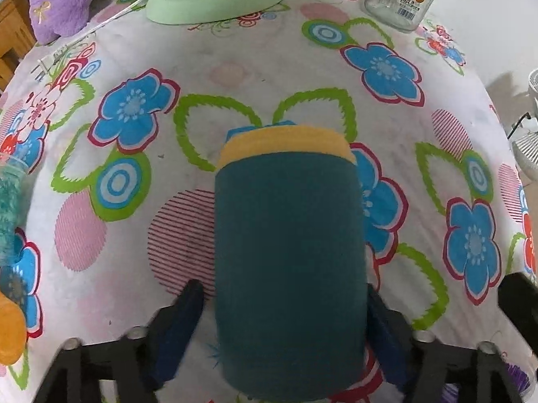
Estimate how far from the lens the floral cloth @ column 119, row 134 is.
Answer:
14.8 cm
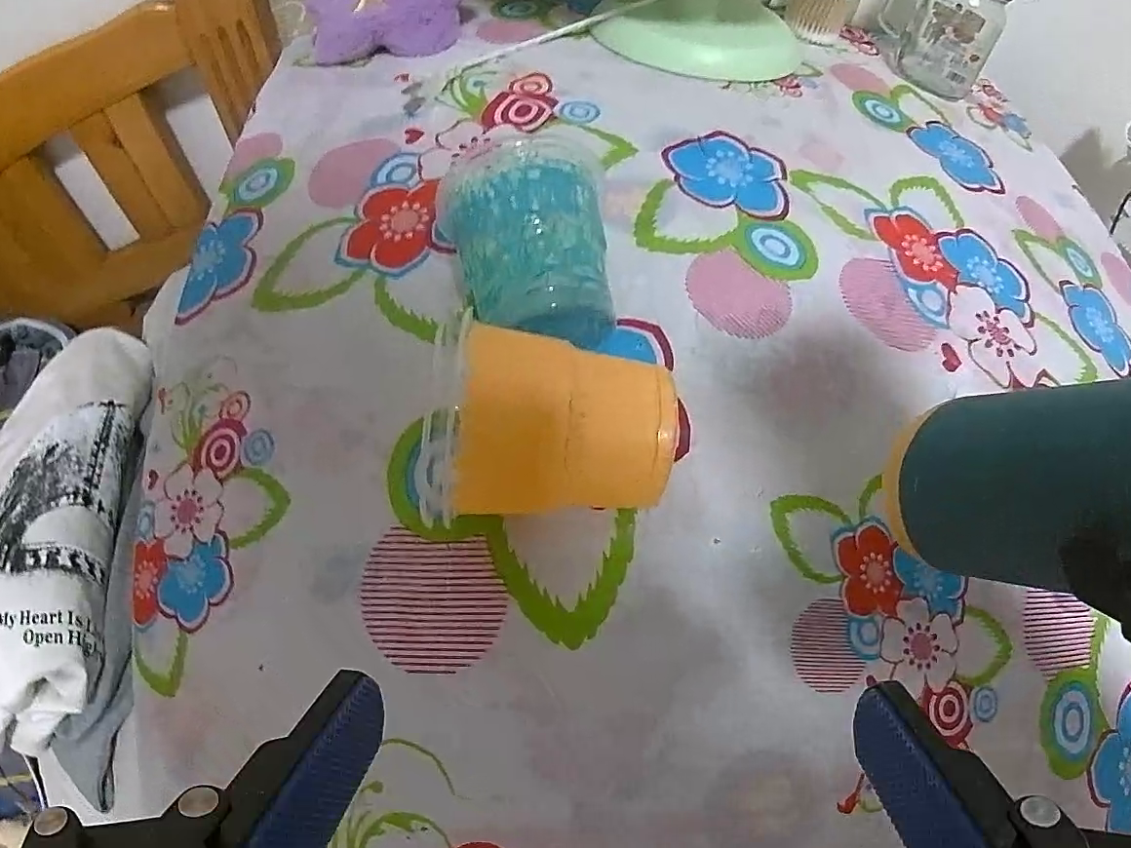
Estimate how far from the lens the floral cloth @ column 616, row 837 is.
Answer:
19.5 cm
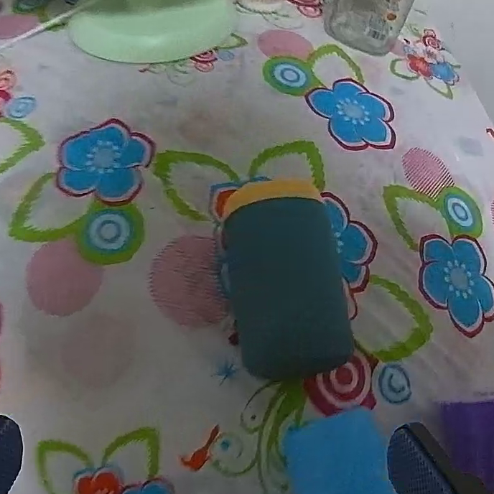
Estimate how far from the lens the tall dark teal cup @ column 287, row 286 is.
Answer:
23.9 cm
